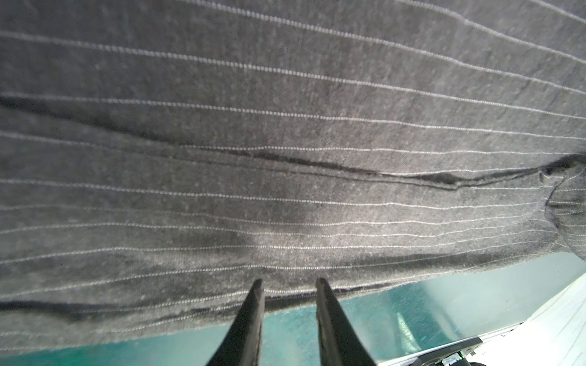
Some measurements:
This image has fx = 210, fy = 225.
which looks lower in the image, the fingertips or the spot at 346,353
the spot at 346,353
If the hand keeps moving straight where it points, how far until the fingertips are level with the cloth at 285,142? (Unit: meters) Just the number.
0.008
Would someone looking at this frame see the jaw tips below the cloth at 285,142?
yes
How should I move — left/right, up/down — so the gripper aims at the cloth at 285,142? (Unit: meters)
left by 0.001, up by 0.066
